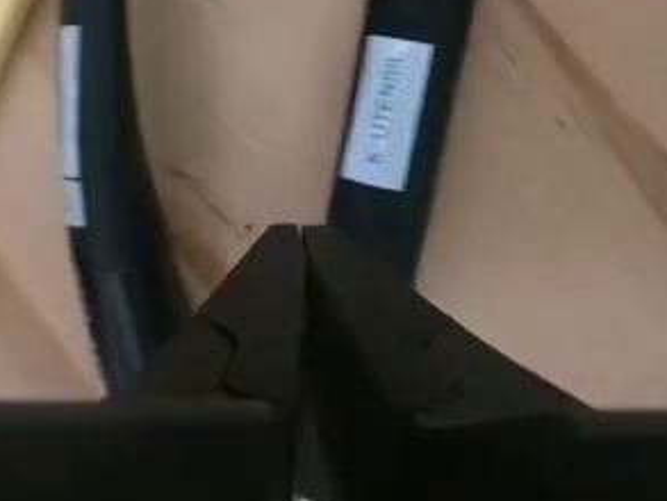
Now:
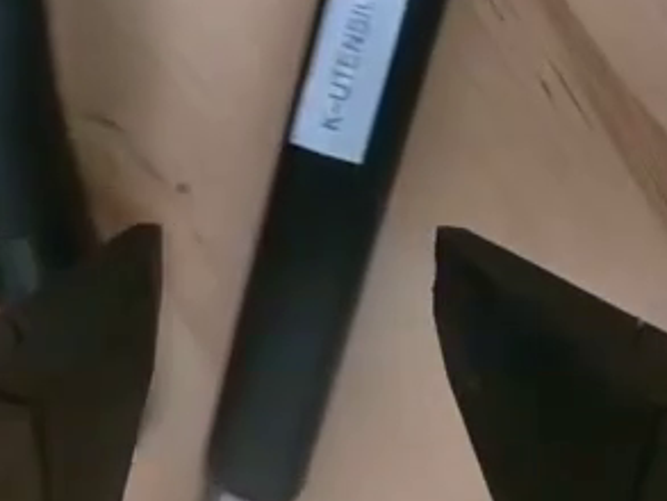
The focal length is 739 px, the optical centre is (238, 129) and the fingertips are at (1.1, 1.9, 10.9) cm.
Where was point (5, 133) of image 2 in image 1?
[101, 181]
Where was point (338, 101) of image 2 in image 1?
[378, 139]
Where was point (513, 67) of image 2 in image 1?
[528, 104]
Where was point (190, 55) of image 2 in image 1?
[249, 112]
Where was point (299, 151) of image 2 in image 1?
[349, 184]
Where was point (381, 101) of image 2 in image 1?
[416, 136]
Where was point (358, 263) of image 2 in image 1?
[407, 279]
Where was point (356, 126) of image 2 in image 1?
[395, 158]
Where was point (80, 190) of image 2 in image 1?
[164, 234]
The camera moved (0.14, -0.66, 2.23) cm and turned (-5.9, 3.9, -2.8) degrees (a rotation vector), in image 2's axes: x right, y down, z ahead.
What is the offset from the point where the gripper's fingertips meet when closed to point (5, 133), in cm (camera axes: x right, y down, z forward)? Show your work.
Same point in image 1: (101, 181)
Lens distortion: small
With the camera's turn undone = (101, 181) rotated by (5.9, -3.9, 2.8) degrees = (48, 97)
Shift in x = 48 − 5 = 43 px
Pixels from centre = 48 − 238 = -190 px
Depth = (focal length × move right − pixels from centre × move ahead) / shift = (739 × 0.14 − (-190) × 2.23) / 43 = (103.46 − (-423.7)) / 43 = 527.16 / 43 = 12.3 cm
Right of the camera = (x − centre x) × depth / focal length = (5 − 238) × 12.3 / 739 = -3.9 cm
Down from the camera = (y − centre y) × depth / focal length = (133 − 129) × 12.3 / 739 = 0.1 cm
From the fingertips = (right, down, depth) − fingertips = (-3.9, 0.1, 12.3) − (1.1, 1.9, 10.9) = (-5.0, -1.8, 1.4) cm
Between the fingers? no
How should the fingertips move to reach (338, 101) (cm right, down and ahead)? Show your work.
Same point in image 1: (378, 139)
Lens distortion: small
With the camera's turn undone = (378, 139) rotated by (5.9, -3.9, 2.8) degrees = (328, 69)
Shift in y = 69 − 101 = -32 px
Pixels from centre = 69 − 129 = -60 px
Depth = (focal length × move down − pixels from centre × move ahead) / shift = (739 × (-0.66) − (-60) × 2.23) / (-32) = (-487.74 − (-133.8)) / (-32) = -353.94 / (-32) = 11.1 cm
Right of the camera = (x − centre x) × depth / focal length = (338 − 238) × 11.1 / 739 = 1.5 cm
Down from the camera = (y − centre y) × depth / focal length = (101 − 129) × 11.1 / 739 = -0.4 cm
From the fingertips = (right, down, depth) − fingertips = (1.5, -0.4, 11.1) − (1.1, 1.9, 10.9) = (0.4, -2.3, 0.2) cm
Between the fingers? no
